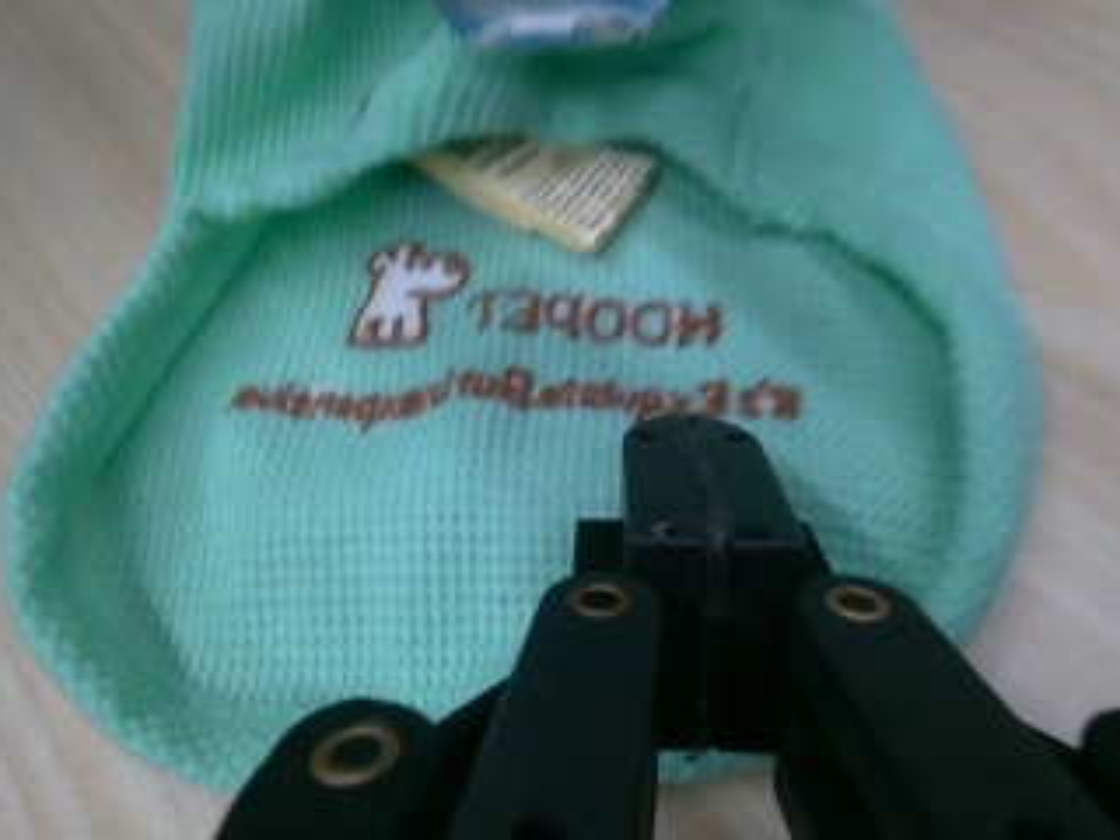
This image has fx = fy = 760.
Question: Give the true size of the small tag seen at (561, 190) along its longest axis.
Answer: roughly 0.042 metres

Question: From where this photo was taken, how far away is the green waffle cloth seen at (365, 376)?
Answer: roughly 0.115 metres

